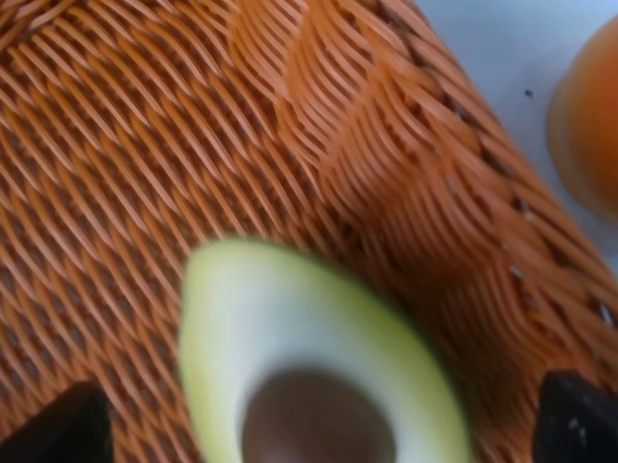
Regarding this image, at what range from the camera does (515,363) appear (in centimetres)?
15.6

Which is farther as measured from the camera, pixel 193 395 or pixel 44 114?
pixel 44 114

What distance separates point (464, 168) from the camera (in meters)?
0.140

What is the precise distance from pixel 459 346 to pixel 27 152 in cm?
13.4

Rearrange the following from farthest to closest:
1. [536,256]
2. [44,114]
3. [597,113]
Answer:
1. [44,114]
2. [597,113]
3. [536,256]

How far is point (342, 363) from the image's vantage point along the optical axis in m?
0.141

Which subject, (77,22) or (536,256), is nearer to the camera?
(536,256)

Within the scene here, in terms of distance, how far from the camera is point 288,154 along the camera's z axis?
0.194m

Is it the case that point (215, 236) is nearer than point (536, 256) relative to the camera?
No

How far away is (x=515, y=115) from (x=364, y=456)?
12.2 cm

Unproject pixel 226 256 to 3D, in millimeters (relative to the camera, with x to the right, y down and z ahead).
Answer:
(-19, 6, 154)

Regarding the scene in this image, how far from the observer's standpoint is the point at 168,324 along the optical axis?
7.43 inches

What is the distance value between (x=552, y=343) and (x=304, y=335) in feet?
0.173

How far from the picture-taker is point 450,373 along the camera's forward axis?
18.1cm

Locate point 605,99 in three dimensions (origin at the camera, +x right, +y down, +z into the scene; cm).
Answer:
(7.4, -3.3, 17.1)

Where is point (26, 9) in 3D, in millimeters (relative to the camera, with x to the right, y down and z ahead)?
(-82, -65, 194)

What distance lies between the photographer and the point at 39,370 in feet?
0.607

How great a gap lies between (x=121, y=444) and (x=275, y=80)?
0.110 meters

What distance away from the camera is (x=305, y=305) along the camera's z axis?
14.4cm

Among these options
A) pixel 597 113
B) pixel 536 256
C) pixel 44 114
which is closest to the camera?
pixel 536 256

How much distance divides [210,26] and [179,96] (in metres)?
0.023

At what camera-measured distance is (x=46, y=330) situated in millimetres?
187

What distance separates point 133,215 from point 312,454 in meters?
0.088
